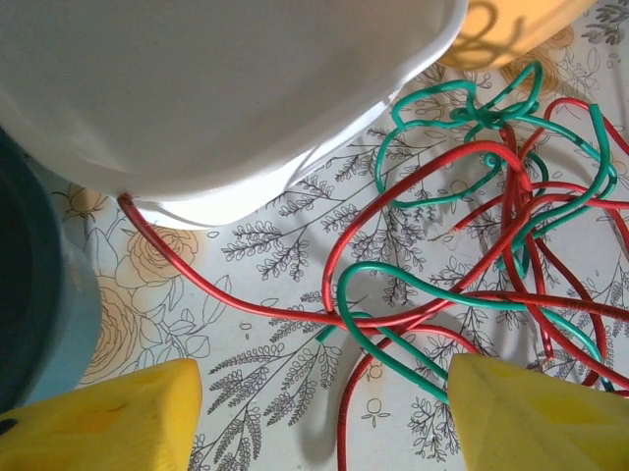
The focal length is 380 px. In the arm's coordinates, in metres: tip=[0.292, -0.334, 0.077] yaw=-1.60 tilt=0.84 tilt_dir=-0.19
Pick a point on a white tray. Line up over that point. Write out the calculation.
White tray: at (191, 105)
Going straight down, the gripper lands at: (299, 379)
Gap right in the image: about -0.051 m
Gap up in the image: about 0.117 m
Image right, in the arm's axes = (cos(yaw), sin(yaw)) = (cos(-1.60), sin(-1.60)) = (-0.029, -1.000)
Image up, in the arm's axes = (-sin(yaw), cos(yaw)) = (1.000, -0.029)
Move = gap right * image right + gap up * image up = -0.051 * (-0.029, -1.000) + 0.117 * (1.000, -0.029) = (0.118, 0.048) m
New position = tip + move = (0.292, -0.334) + (0.118, 0.048) = (0.410, -0.286) m
Distance to move = sqrt(0.118^2 + 0.048^2) = 0.127 m
Lined up already (within 0.02 m)? 0.127 >= 0.02, so no
